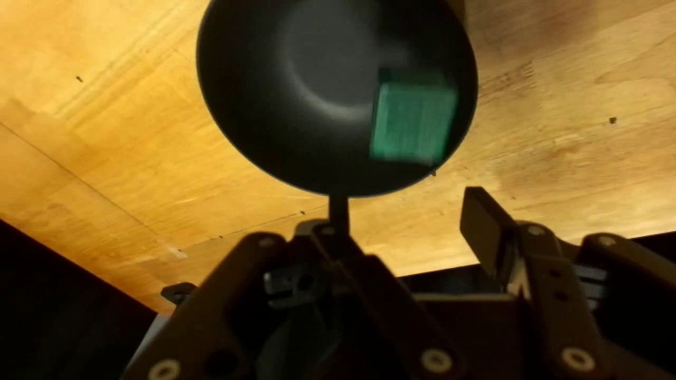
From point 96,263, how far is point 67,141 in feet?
0.942

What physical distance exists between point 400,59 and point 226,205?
27.9 centimetres

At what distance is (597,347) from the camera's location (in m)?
0.070

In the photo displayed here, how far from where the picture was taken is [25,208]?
55.9cm

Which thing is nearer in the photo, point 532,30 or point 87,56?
point 532,30

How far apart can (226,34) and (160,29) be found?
0.085m

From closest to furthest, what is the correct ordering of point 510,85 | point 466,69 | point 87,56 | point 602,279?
point 602,279 → point 466,69 → point 510,85 → point 87,56

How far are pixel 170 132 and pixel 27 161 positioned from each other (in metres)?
0.231

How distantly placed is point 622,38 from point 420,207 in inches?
8.08

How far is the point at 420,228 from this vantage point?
1.340 ft

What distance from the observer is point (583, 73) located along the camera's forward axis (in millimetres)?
264

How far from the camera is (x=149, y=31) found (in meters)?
0.316

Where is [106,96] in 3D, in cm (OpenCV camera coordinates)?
(-22.5, -9.2, 37.5)

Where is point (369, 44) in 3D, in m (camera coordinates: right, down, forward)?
(0.021, -0.105, 0.275)

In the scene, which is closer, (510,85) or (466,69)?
(466,69)

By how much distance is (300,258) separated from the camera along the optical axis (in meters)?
0.118

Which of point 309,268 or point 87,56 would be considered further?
point 87,56

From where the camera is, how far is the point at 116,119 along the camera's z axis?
393 millimetres

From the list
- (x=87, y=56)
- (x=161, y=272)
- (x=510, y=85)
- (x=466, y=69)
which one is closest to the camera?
(x=466, y=69)

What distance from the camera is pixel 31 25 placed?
1.094ft

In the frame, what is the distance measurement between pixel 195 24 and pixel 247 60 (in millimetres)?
59

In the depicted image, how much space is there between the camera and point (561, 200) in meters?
0.346

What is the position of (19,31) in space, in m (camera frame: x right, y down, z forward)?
(-0.282, -0.141, 0.341)
